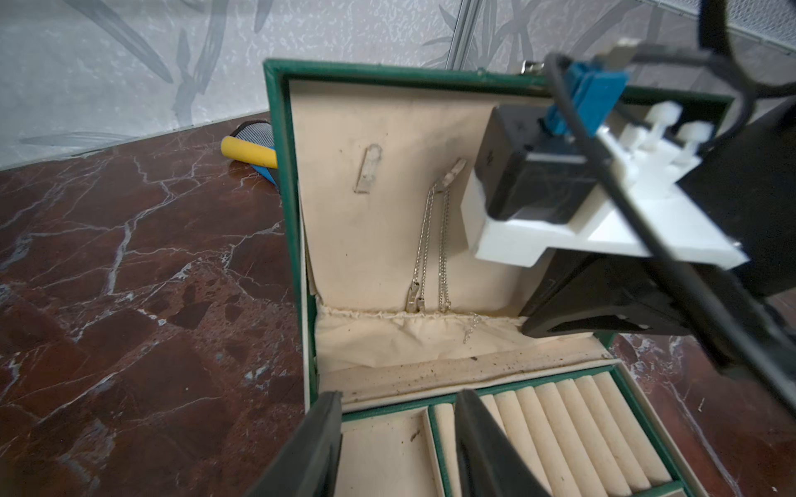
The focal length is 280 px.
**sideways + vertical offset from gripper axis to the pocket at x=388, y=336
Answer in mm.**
It's 5 millimetres left and 41 millimetres down.

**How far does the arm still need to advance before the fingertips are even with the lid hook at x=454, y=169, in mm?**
Around 72 millimetres forward.

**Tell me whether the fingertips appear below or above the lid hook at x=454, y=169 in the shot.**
The fingertips appear below the lid hook at x=454, y=169 in the shot.

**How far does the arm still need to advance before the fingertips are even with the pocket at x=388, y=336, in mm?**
Around 74 millimetres forward.

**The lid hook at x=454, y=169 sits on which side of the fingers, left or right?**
From what I can see, right.

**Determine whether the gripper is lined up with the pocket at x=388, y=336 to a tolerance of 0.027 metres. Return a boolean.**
false

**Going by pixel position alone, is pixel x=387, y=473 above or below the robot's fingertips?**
In the camera image, pixel x=387, y=473 is below the robot's fingertips.

